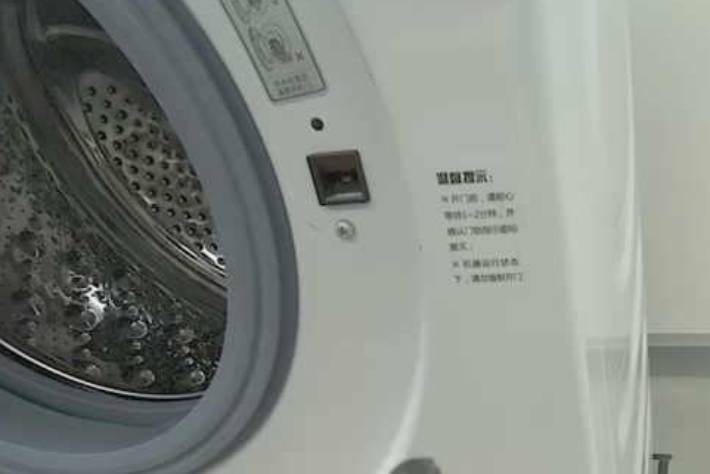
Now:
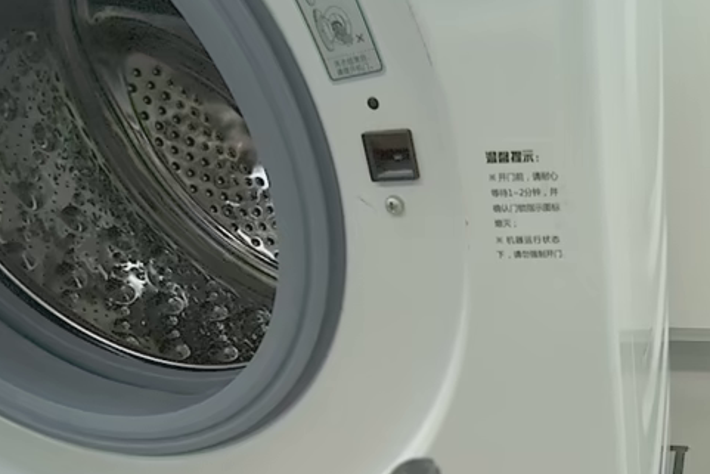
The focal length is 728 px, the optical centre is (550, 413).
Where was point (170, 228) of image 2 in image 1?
[132, 249]
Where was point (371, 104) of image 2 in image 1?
[315, 124]
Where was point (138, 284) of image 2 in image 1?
[99, 308]
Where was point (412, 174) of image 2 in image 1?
[362, 197]
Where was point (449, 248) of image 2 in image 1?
[405, 273]
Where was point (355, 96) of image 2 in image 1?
[297, 117]
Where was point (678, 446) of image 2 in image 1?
[661, 454]
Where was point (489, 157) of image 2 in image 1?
[440, 178]
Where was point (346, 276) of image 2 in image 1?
[299, 304]
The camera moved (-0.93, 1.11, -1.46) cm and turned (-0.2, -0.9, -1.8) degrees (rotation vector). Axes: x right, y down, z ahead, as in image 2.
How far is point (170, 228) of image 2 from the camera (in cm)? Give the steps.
Match in image 1: (132, 249)
Lens distortion: small
Without the rotation = (132, 249) rotated by (0.2, 0.9, 1.8) degrees = (152, 235)
Parallax in x = 152 − 170 = -18 px
Pixels from centre = 152 − 550 = -398 px
Depth = (focal length × move right − pixels from centre × move ahead) / parallax = (728 × (-0.93) − (-398) × (-1.46)) / (-18) = (-677.04 − 581.08) / (-18) = -1258.12 / (-18) = 69.9 cm
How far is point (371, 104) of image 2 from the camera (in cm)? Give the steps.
Match in image 1: (315, 124)
Lens distortion: small
Without the rotation = (315, 124) rotated by (0.2, 0.9, 1.8) degrees = (336, 115)
Parallax in x = 336 − 371 = -35 px
Pixels from centre = 336 − 550 = -214 px
Depth = (focal length × move right − pixels from centre × move ahead) / parallax = (728 × (-0.93) − (-214) × (-1.46)) / (-35) = (-677.04 − 312.44) / (-35) = -989.48 / (-35) = 28.3 cm
